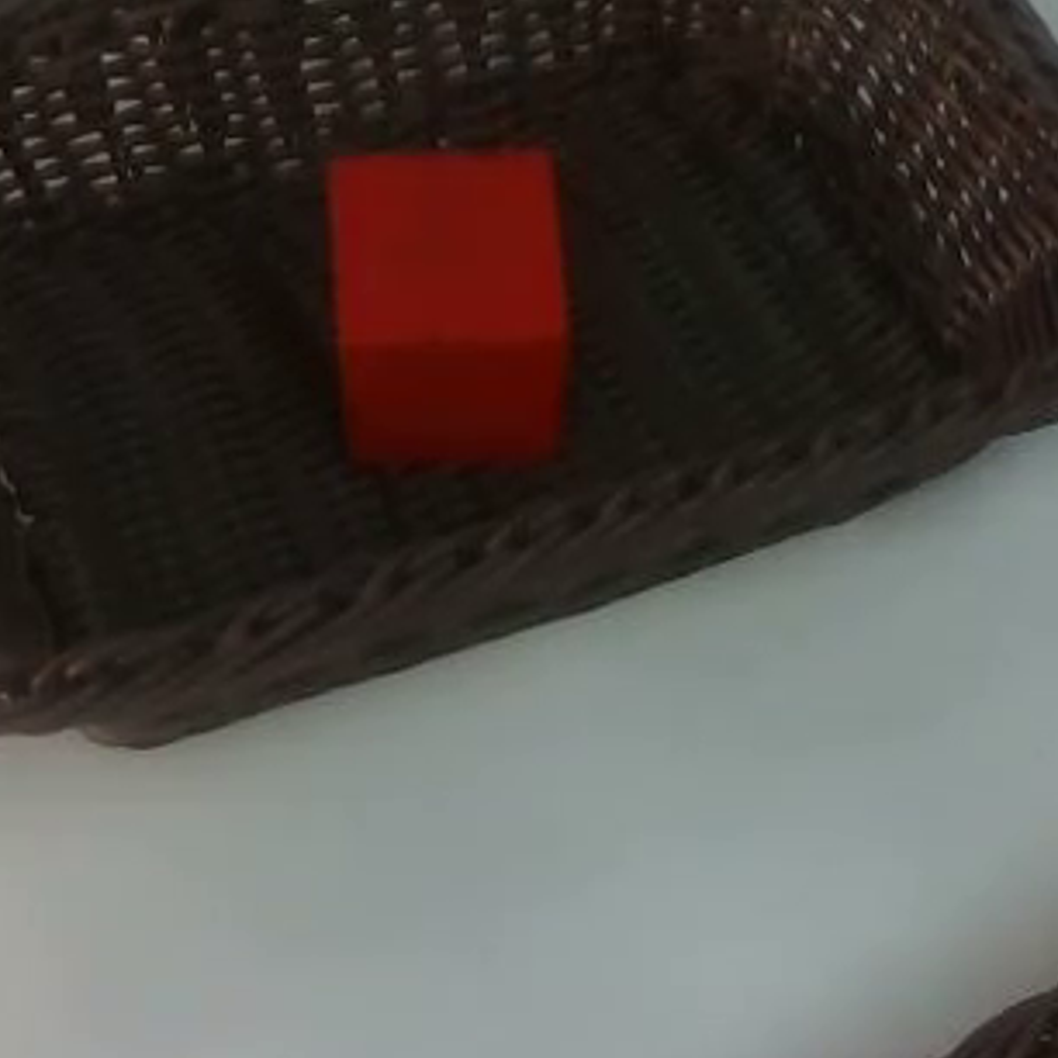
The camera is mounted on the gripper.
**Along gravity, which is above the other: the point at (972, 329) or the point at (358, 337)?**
The point at (358, 337).

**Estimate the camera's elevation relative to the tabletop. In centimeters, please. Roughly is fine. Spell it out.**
Forty-two centimetres.

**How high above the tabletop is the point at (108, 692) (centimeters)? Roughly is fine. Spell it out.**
Seven centimetres.

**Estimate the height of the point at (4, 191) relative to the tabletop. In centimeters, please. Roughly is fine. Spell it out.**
Three centimetres.

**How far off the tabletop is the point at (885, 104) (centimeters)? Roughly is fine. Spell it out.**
Three centimetres.

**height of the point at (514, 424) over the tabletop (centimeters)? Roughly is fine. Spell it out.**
Three centimetres.

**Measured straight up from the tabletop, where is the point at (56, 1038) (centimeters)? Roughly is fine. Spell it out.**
Zero centimetres.

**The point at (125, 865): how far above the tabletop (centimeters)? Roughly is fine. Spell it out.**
Zero centimetres.

